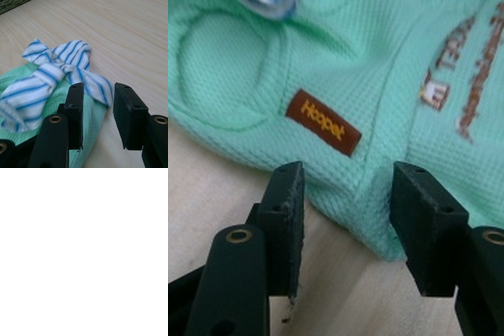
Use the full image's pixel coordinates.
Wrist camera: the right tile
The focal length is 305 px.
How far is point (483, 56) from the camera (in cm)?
14.5
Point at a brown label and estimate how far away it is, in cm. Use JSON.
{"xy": [324, 121], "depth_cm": 10.0}
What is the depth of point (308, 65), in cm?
13.1
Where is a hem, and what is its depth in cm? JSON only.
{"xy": [361, 210], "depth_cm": 9.4}
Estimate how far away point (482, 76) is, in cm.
13.9
